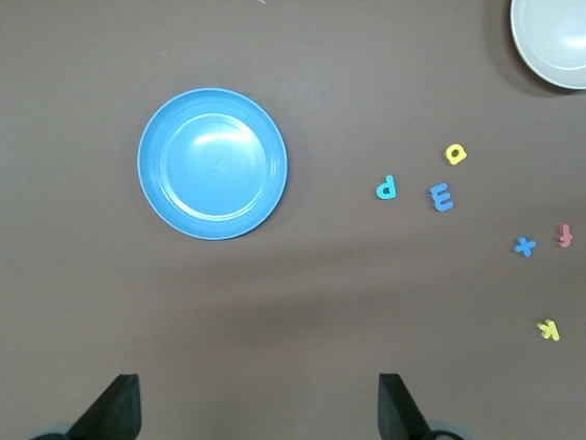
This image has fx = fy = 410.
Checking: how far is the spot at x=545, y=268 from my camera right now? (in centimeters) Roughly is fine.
Close to 59 cm.

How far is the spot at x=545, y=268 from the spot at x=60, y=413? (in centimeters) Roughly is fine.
Around 76 cm, point to point.

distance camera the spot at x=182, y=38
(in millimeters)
535 mm from the camera.

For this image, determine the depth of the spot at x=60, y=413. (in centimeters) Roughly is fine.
About 60 cm from the camera.

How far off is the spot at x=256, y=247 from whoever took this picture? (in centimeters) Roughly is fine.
Its depth is about 57 cm.

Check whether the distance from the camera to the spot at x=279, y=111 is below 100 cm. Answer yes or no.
yes

